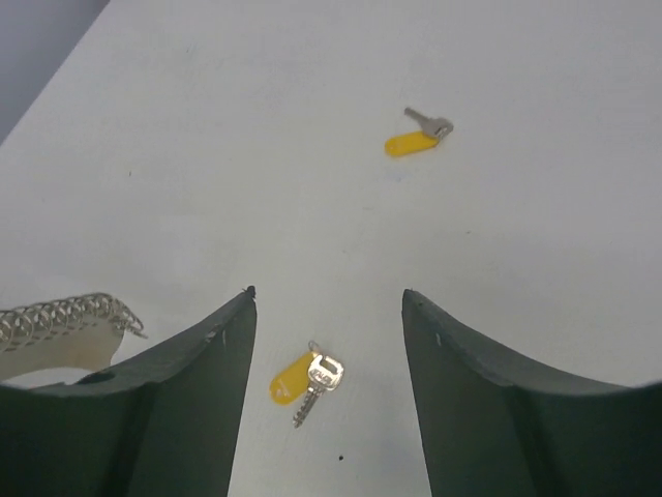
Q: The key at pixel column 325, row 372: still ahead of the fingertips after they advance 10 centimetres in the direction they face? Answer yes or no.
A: no
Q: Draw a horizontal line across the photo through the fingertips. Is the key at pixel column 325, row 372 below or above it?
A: below
